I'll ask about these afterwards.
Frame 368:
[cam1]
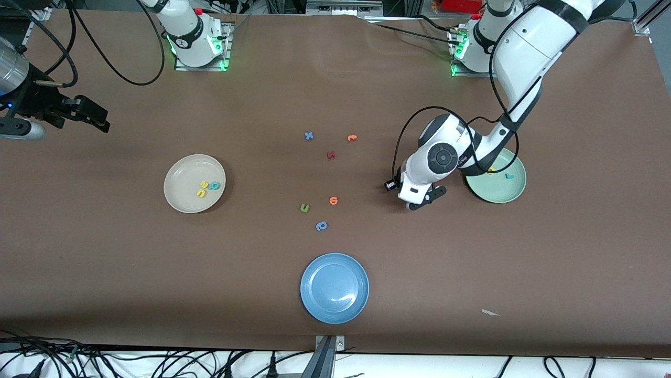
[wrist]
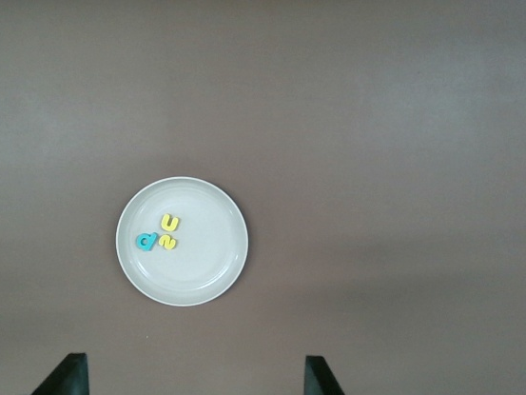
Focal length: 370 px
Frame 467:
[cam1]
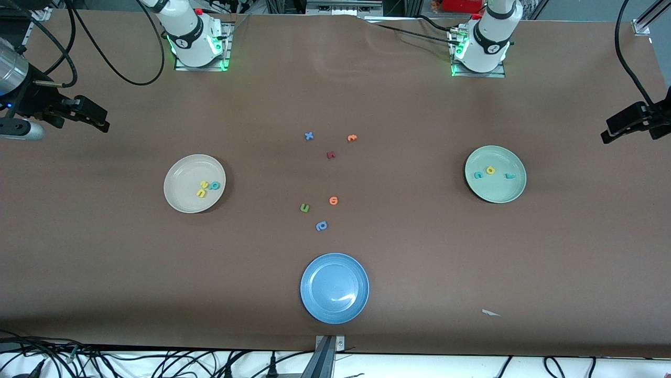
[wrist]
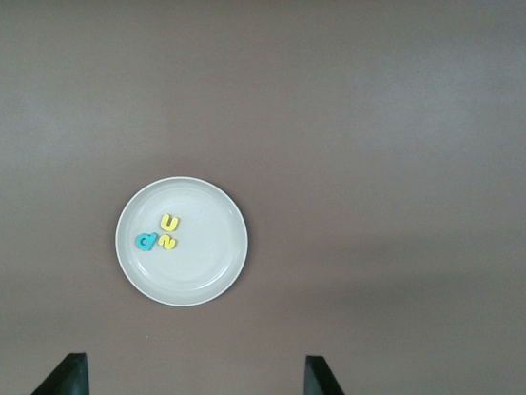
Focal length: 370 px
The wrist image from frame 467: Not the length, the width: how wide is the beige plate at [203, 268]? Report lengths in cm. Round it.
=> Something like 20cm.
